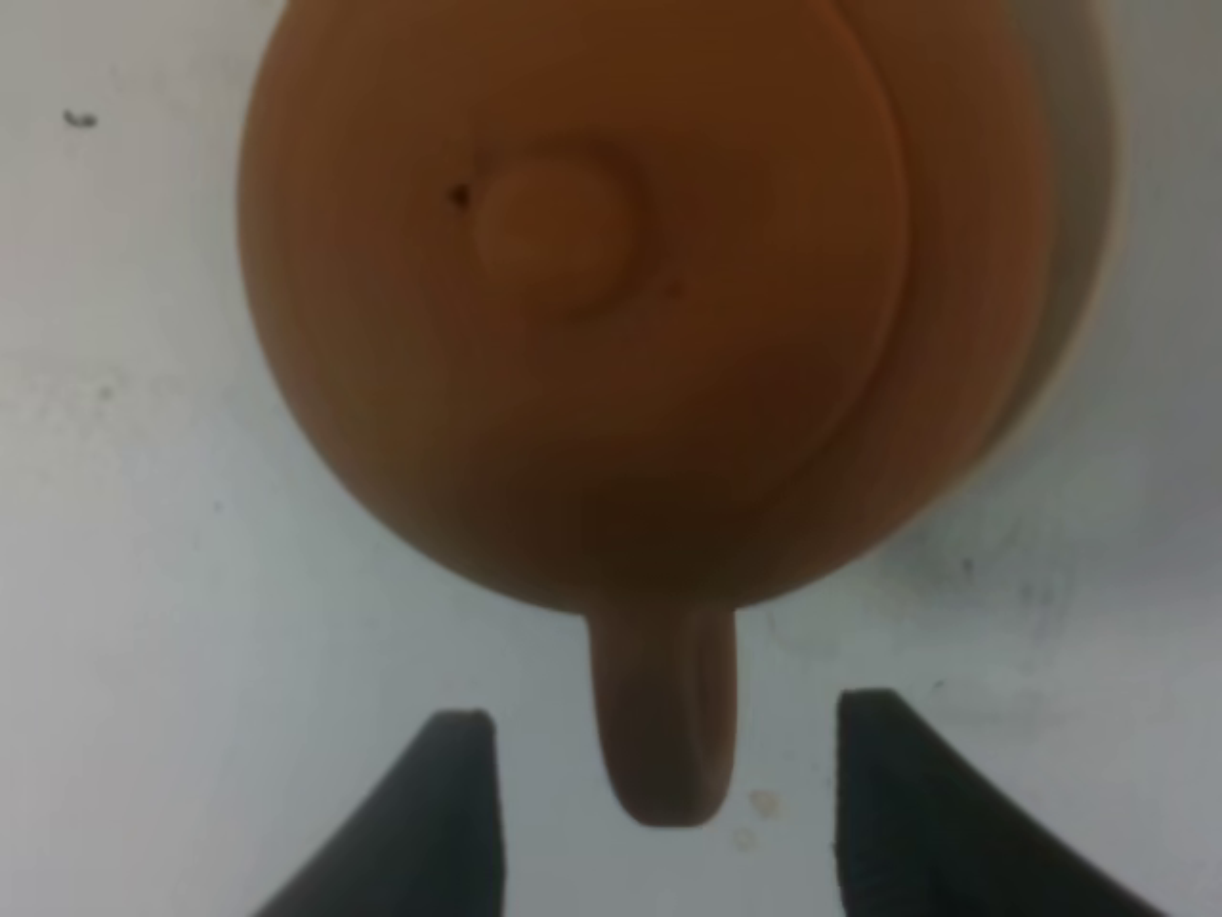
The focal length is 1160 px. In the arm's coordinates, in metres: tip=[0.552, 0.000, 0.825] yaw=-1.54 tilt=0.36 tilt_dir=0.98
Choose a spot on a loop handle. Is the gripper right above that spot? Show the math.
Loop handle: pixel (667, 717)
Going straight down, the gripper lands at: (653, 725)
Offset right in the image ≈ 0.002 m
Offset up in the image ≈ 0.001 m
Image right, in the arm's axes = (cos(yaw), sin(yaw)) = (cos(-1.54), sin(-1.54)) = (0.031, -1.000)
Image up, in the arm's axes = (-sin(yaw), cos(yaw)) = (1.000, 0.031)
Move = offset right × image right + offset up × image up = 0.002 × (0.031, -1.000) + 0.001 × (1.000, 0.031) = (0.001, -0.002) m
New position = tip + move = (0.552, 0.000) + (0.001, -0.002) = (0.553, -0.002) m
Distance to move = √(0.001² + (-0.002)²) = 0.002 m
Lined up (within 0.02 m)? 0.002 < 0.02, so yes
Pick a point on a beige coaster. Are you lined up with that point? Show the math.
Beige coaster: pixel (1083, 251)
Going straight down, the gripper lands at: (653, 725)
Offset right in the image ≈ 0.046 m
Offset up in the image ≈ 0.051 m
Image right, in the arm's axes = (cos(yaw), sin(yaw)) = (cos(-1.54), sin(-1.54)) = (0.031, -1.000)
Image up, in the arm's axes = (-sin(yaw), cos(yaw)) = (1.000, 0.031)
Move = offset right × image right + offset up × image up = 0.046 × (0.031, -1.000) + 0.051 × (1.000, 0.031) = (0.052, -0.044) m
New position = tip + move = (0.552, 0.000) + (0.052, -0.044) = (0.604, -0.044) m
Distance to move = √(0.052² + (-0.044)²) = 0.068 m
Lined up (within 0.02 m)? 0.068 ≥ 0.02, so no
